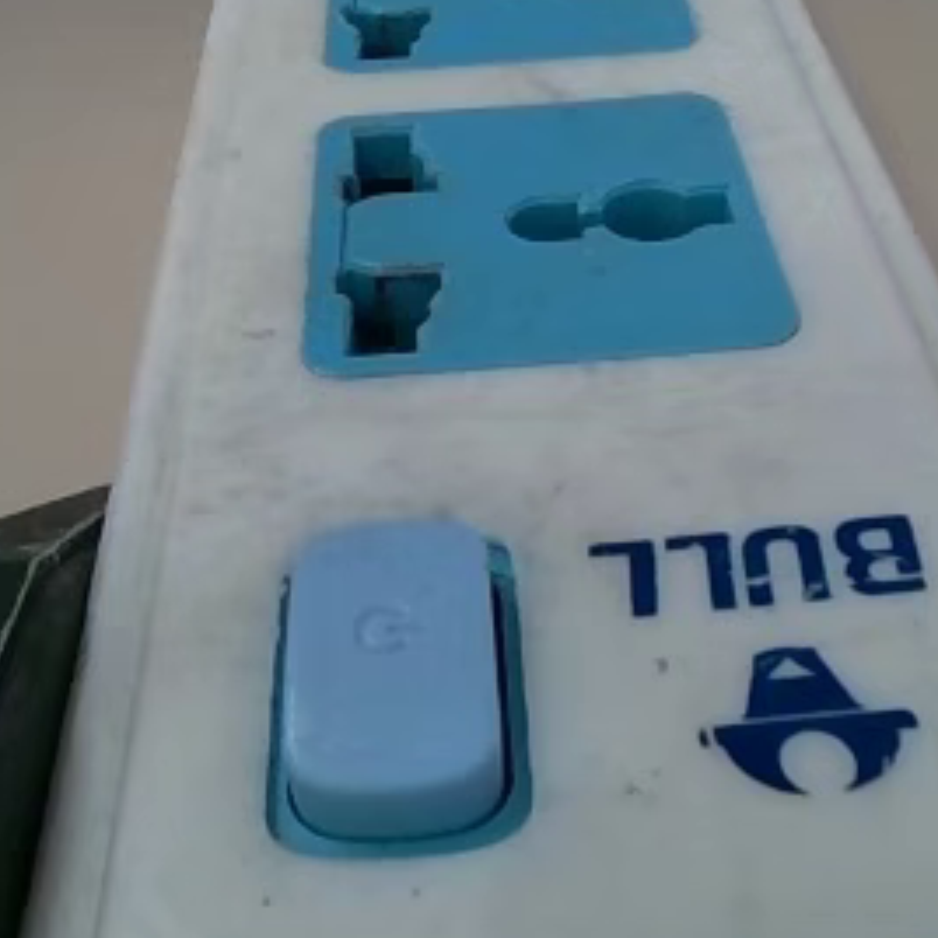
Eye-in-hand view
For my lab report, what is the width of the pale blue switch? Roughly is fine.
1 cm.
